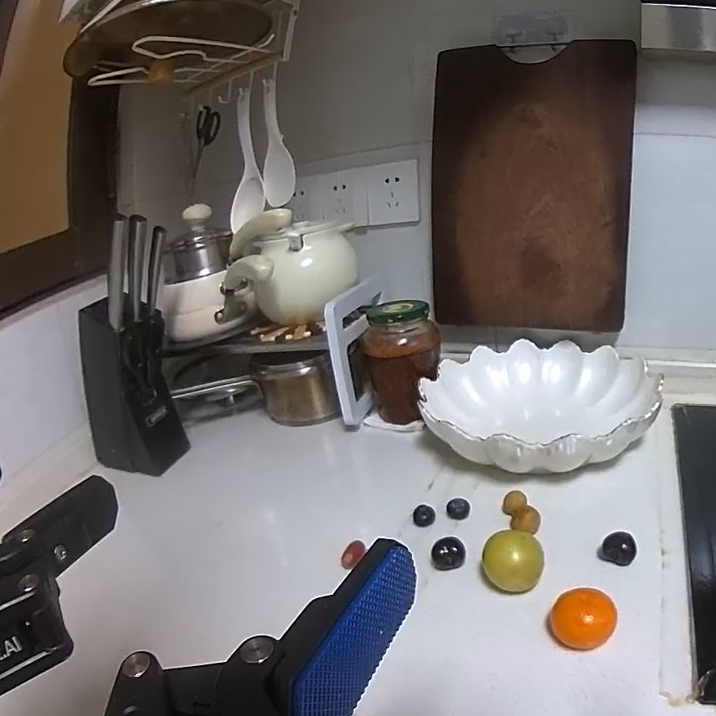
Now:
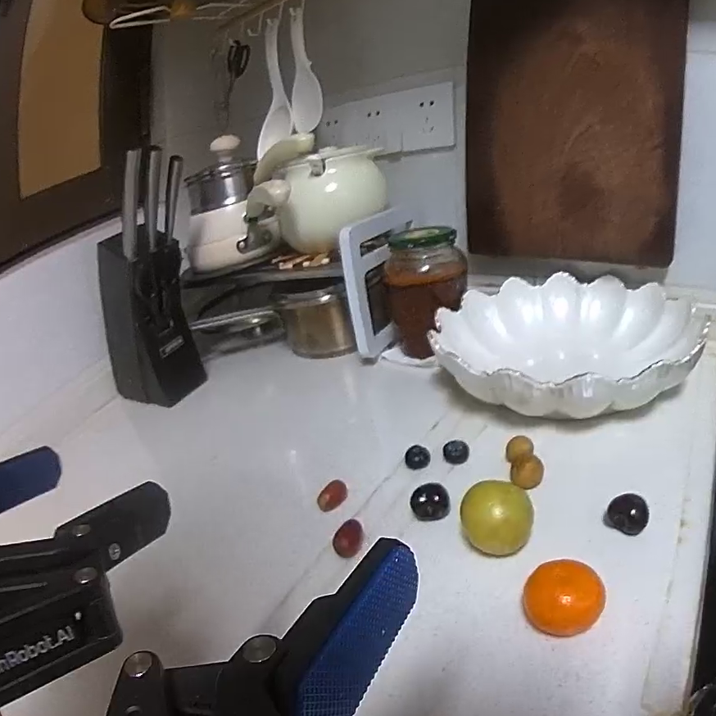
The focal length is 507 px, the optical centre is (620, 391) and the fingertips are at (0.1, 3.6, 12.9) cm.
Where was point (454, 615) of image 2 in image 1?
[488, 642]
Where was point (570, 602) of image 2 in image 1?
[592, 620]
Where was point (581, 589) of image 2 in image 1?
[599, 609]
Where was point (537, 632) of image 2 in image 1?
[564, 648]
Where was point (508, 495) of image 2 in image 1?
[523, 541]
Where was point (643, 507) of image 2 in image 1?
[631, 541]
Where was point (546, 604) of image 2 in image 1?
[572, 624]
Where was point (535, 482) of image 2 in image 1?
[534, 529]
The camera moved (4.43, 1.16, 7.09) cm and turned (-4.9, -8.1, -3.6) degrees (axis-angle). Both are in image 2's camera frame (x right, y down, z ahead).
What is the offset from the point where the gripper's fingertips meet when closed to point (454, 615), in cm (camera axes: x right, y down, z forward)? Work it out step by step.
Same point in image 1: (488, 642)
Lens distortion: noticeable, but triangulation still works here
Without the rotation = (488, 642) rotated by (4.9, 8.1, 3.6) degrees = (553, 578)
Parallax in x = 553 - 454 = 99 px
Pixels from centre = 553 - 620 = -67 px
Depth = (focal length * move right - pixels from centre * move ahead) / parallax = (507 * 4.43 - (-67) * 7.09) / 99 = (2246.01 - (-475.03)) / 99 = 2721.04 / 99 = 27.5 cm
Right of the camera: about -10.1 cm
Down from the camera: about 13.7 cm
From the fingertips = (right, down, depth) - fingertips = (-10.1, 13.7, 27.5) - (0.1, 3.6, 12.9) = (-10.2, 10.1, 14.6) cm
Is that point where the fingertips would close? no
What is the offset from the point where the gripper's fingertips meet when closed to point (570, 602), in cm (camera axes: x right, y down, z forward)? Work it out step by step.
Same point in image 1: (592, 620)
Lens distortion: noticeable, but triangulation still works here
Without the rotation = (592, 620) rotated by (4.9, 8.1, 3.6) degrees = (651, 570)
Parallax in x = 651 - 570 = 81 px
Pixels from centre = 651 - 620 = 31 px
Depth = (focal length * move right - pixels from centre * move ahead) / parallax = (507 * 4.43 - 31 * 7.09) / 81 = (2246.01 - 219.79) / 81 = 2026.22 / 81 = 25.0 cm
Right of the camera: about -2.6 cm
Down from the camera: about 11.2 cm
From the fingertips = (right, down, depth) - fingertips = (-2.6, 11.2, 25.0) - (0.1, 3.6, 12.9) = (-2.7, 7.6, 12.1) cm
Is that point where the fingertips would close? no
